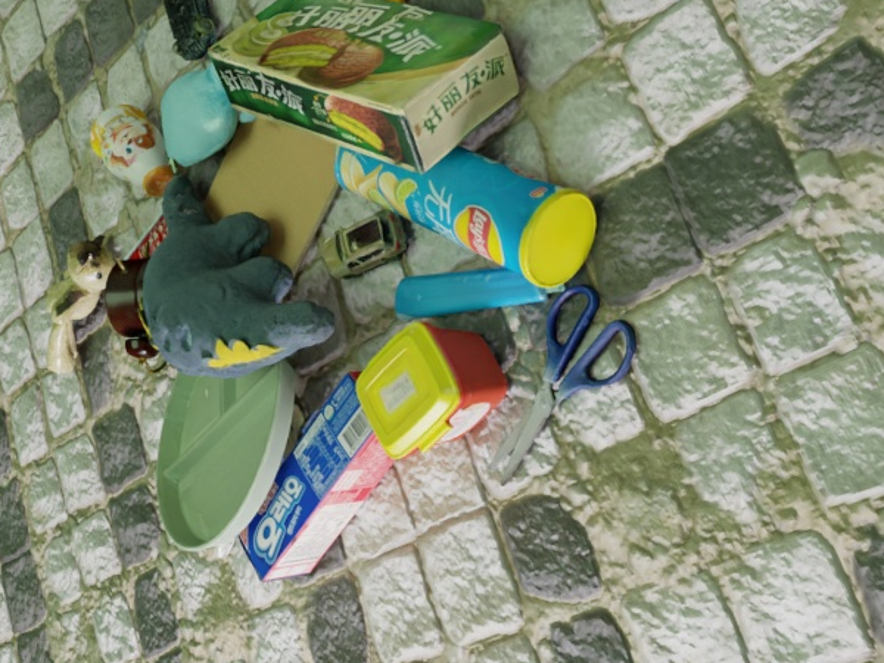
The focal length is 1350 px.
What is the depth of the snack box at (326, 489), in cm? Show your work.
Edges: (355, 372), (264, 581)
Real size across the view ≈ 18.6 cm
Size in pixels = sqrt((355 - 264)^2 + (581 - 372)^2) = 228 px
Depth = focal length * real size / size in pixels = 1350 * 18.6 / 228 = 110.1 cm
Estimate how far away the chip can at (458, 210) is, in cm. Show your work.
Edges: (337, 147), (580, 269)
Real size across the view ≈ 20.1 cm
Size in pixels = sqrt((580 - 337)^2 + (269 - 147)^2) = 272 px
Depth = focal length * real size / size in pixels = 1350 * 20.1 / 272 = 99.8 cm
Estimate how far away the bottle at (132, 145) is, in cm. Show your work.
Edges: (101, 113), (165, 187)
Real size across the view ≈ 9.7 cm
Size in pixels = sqrt((165 - 101)^2 + (187 - 113)^2) = 98 px
Depth = focal length * real size / size in pixels = 1350 * 9.7 / 98 = 133.6 cm
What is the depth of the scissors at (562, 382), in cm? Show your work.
Edges: (579, 283), (508, 480)
Real size across the view ≈ 14.9 cm
Size in pixels = sqrt((579 - 508)^2 + (480 - 283)^2) = 209 px
Depth = focal length * real size / size in pixels = 1350 * 14.9 / 209 = 96.2 cm
